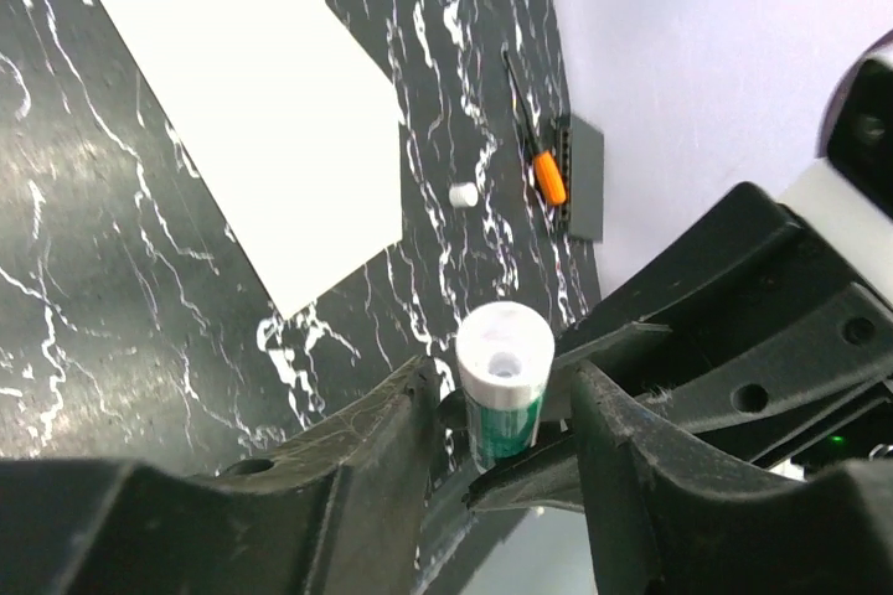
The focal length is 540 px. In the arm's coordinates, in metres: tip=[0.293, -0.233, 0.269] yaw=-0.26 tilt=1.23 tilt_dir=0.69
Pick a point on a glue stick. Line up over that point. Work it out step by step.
Glue stick: at (506, 343)
Where the gripper would land: (102, 334)
Offset right in the image ≈ -0.030 m (as if seen from straight overhead; perspective puts the point's pixel right of the landing spot)
Offset up in the image ≈ 0.009 m
Image right, in the arm's axes = (cos(yaw), sin(yaw)) = (cos(-0.26), sin(-0.26)) = (0.966, -0.257)
Image up, in the arm's axes = (-sin(yaw), cos(yaw)) = (0.257, 0.966)
Move = offset right · image right + offset up · image up = -0.030 · (0.966, -0.257) + 0.009 · (0.257, 0.966) = (-0.027, 0.016) m
Goal = tip + move = (0.293, -0.233) + (-0.027, 0.016) = (0.266, -0.217) m
Length of the move = √((-0.027)² + 0.016²) = 0.031 m
Lined up before moving (within 0.02 m)? 0.031 ≥ 0.02, so no
